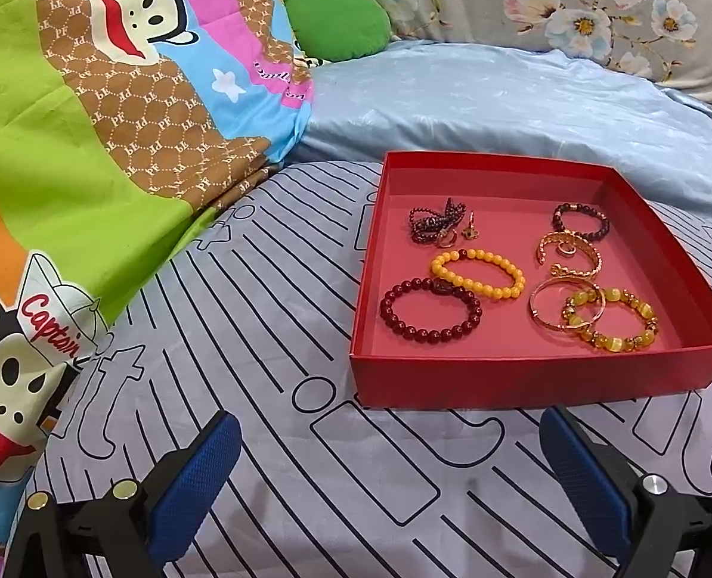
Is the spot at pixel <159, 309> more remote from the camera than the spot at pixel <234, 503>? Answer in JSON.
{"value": true}
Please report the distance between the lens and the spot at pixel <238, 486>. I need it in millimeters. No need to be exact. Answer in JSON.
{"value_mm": 169}
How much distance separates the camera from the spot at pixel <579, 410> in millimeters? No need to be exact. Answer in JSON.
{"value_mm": 174}
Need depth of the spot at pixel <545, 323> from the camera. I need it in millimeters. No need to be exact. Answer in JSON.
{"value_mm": 215}
